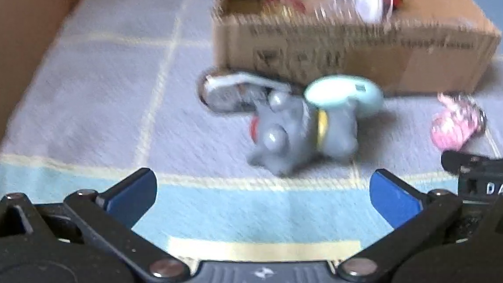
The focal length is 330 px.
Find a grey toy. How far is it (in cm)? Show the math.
Position in the image: (295, 132)
Edges: (254, 130), (357, 143)
Size in pixels = √((357 - 254)² + (143 - 130)²) = 104 px
Real size ≈ 6.7 cm
Depth = focal length · real size / size in pixels = 330 · 6.7 / 104 = 21.3 cm
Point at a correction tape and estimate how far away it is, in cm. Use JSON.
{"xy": [461, 121], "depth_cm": 23.3}
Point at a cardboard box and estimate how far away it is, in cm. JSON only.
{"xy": [439, 43], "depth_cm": 23.2}
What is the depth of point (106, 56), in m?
0.288
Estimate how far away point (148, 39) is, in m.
0.311
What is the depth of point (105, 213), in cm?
7.9
